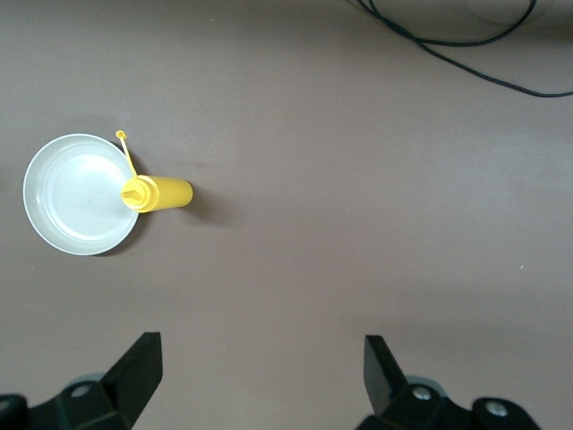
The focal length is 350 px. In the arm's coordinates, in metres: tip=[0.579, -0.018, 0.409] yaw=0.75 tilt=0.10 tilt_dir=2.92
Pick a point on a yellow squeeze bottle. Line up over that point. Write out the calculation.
Yellow squeeze bottle: pixel (146, 193)
Spot straight below the gripper: (294, 244)
Gap right in the picture ≈ -0.177 m
Gap up in the picture ≈ 0.083 m
Picture right, in the arm's axes = (cos(yaw), sin(yaw)) = (cos(0.75), sin(0.75)) = (0.732, 0.682)
Picture up, in the arm's axes = (-sin(yaw), cos(yaw)) = (-0.682, 0.732)
Move = gap right × picture right + gap up × picture up = -0.177 × (0.732, 0.682) + 0.083 × (-0.682, 0.732) = (-0.186, -0.060) m
New position = tip + move = (0.579, -0.018) + (-0.186, -0.060) = (0.393, -0.078) m
Distance to move = √((-0.186)² + (-0.060)²) = 0.195 m
Lined up to begin with (within 0.02 m)? 0.195 ≥ 0.02, so no
